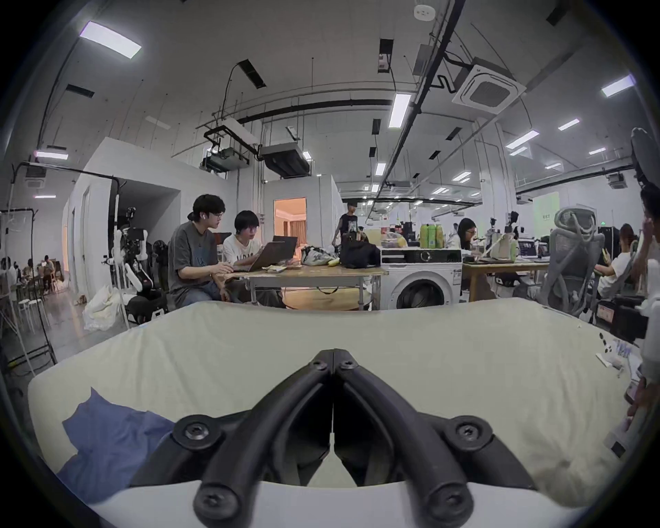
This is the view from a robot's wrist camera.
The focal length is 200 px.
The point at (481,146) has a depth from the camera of 4.47 m.
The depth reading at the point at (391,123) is 3.34 m.
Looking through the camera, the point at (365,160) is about 7.51 m away.
